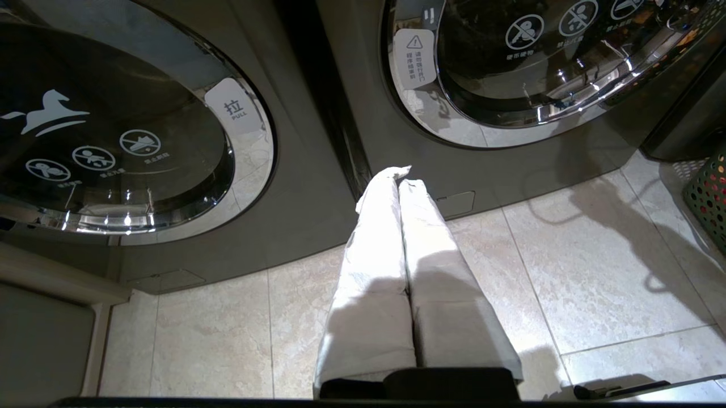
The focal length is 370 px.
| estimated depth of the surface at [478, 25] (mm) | 508 |
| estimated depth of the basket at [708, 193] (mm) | 825 |
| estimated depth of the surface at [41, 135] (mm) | 525 |
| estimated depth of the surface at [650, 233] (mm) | 904 |
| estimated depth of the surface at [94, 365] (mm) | 1048 |
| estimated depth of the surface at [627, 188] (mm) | 969 |
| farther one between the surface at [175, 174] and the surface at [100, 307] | surface at [100, 307] |
